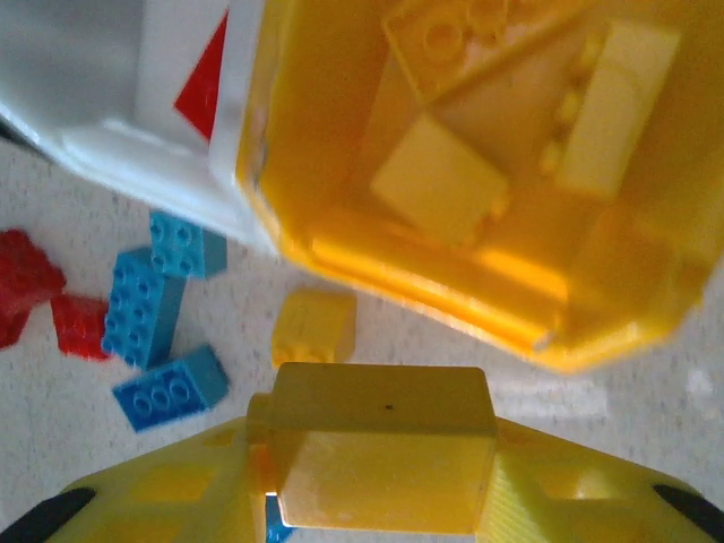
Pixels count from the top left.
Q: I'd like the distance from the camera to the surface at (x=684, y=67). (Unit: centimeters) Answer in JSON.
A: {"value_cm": 12.2}
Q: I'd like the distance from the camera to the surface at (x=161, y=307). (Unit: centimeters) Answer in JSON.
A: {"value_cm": 23.6}
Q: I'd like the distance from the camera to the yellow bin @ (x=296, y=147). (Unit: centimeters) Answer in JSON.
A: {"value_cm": 13.8}
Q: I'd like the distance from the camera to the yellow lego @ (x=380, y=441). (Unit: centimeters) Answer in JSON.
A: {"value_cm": 7.4}
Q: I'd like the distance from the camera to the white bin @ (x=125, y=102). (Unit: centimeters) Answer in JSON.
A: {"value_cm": 21.4}
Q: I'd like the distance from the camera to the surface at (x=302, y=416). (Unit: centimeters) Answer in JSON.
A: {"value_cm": 7.5}
